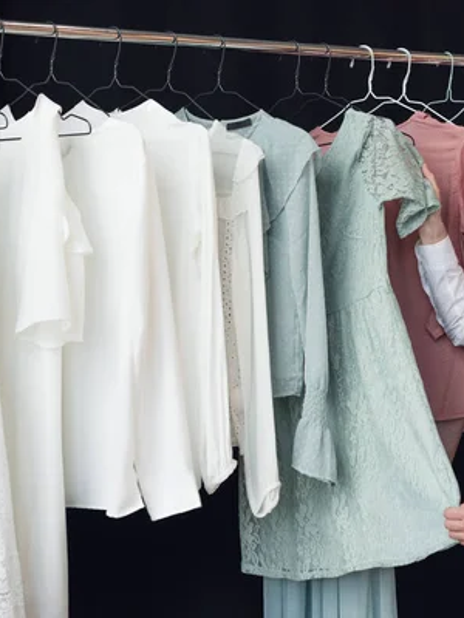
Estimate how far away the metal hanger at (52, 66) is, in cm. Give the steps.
Edge pixels: (28, 85), (96, 105)
Actual size: about 14.2 cm
Size in the image = sqrt((96 - 28)^2 + (105 - 85)^2) = 71 px
Focal length: about 1160 px
Distance = focal length * actual size / size in the image = 1160 * 14.2 / 71 = 232.0 cm
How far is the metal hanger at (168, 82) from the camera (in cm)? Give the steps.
Edge pixels: (148, 34), (225, 48)
Actual size: about 22.8 cm
Size in the image = sqrt((225 - 148)^2 + (48 - 34)^2) = 78 px
Distance = focal length * actual size / size in the image = 1160 * 22.8 / 78 = 339.1 cm
